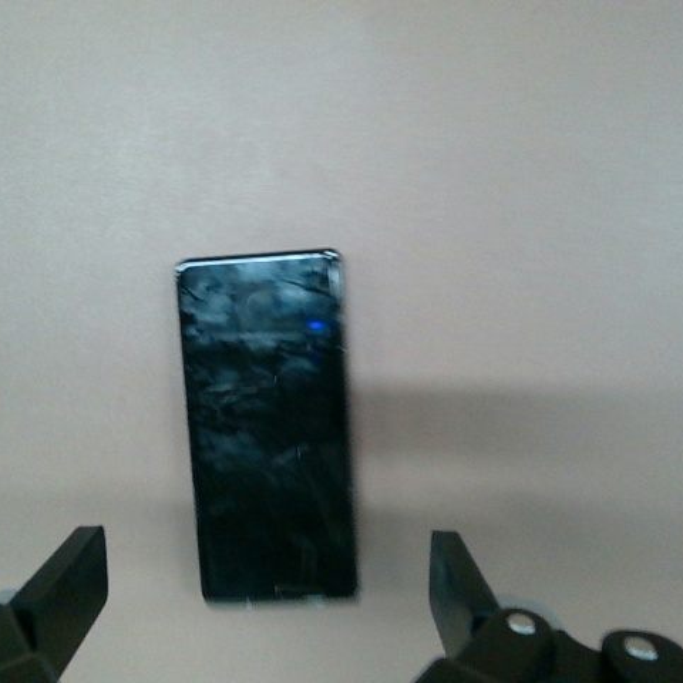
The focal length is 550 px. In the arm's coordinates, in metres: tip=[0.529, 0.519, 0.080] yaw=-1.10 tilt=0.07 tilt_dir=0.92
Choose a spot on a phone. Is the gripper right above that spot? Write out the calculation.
Phone: pixel (269, 426)
Spot straight below the gripper: (287, 476)
Gap right in the picture: about -0.007 m
Gap up in the picture: about 0.022 m
Picture right, in the arm's axes = (cos(yaw), sin(yaw)) = (cos(-1.10), sin(-1.10)) = (0.454, -0.891)
Picture up, in the arm's axes = (-sin(yaw), cos(yaw)) = (0.891, 0.454)
Move = gap right * picture right + gap up * picture up = -0.007 * (0.454, -0.891) + 0.022 * (0.891, 0.454) = (0.016, 0.016) m
New position = tip + move = (0.529, 0.519) + (0.016, 0.016) = (0.545, 0.535) m
Distance to move = sqrt(0.016^2 + 0.016^2) = 0.023 m
Lined up (within 0.02 m)? 0.023 >= 0.02, so no
